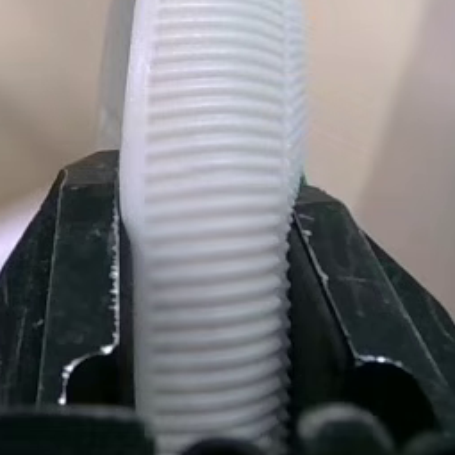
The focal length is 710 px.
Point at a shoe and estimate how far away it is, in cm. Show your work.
Position in the image: (207, 141)
Edges: (118, 189), (294, 197)
Apparent size = √((294 − 118)² + (197 − 189)²) = 176 px
Physical size ≈ 1.8 cm
Distance = focal length × physical size ÷ apparent size = 710 × 1.8 ÷ 176 = 7.3 cm
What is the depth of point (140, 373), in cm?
6.8
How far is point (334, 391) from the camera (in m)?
0.062
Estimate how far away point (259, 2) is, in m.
0.080
